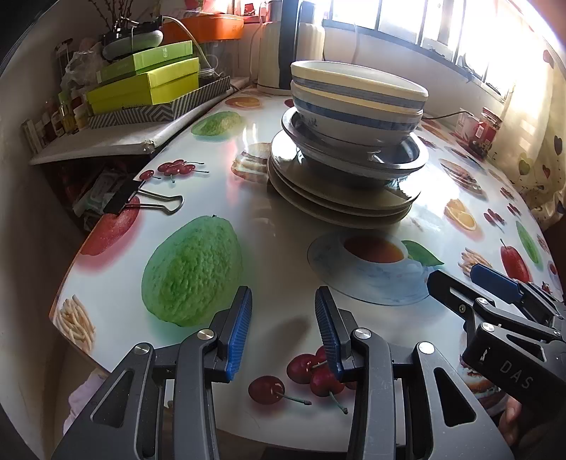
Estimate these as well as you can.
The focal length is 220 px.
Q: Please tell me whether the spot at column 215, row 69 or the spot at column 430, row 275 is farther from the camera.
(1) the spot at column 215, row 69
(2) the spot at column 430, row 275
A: 1
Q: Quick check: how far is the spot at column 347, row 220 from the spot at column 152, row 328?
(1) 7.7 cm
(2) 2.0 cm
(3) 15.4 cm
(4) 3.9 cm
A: 3
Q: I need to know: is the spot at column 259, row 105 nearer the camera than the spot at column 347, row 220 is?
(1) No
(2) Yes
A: 1
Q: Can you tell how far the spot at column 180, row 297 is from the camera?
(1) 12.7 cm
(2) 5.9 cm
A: 1
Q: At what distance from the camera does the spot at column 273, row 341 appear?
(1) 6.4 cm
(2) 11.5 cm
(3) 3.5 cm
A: 2
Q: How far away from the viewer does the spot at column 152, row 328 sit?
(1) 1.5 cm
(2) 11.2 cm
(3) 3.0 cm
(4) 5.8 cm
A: 2
